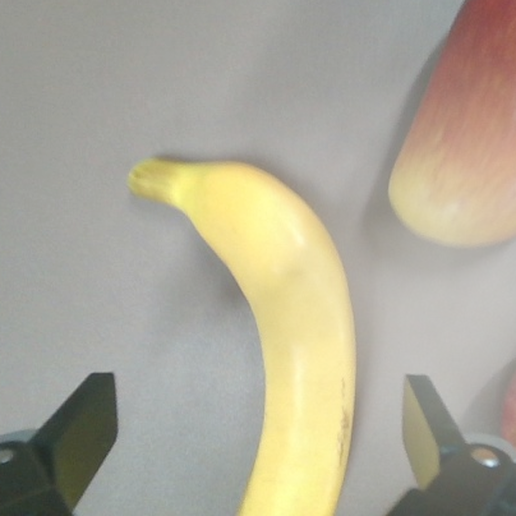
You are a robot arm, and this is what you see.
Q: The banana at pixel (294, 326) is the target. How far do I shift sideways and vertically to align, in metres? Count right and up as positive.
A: [0.011, 0.021]
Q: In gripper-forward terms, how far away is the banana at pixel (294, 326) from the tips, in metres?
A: 0.015
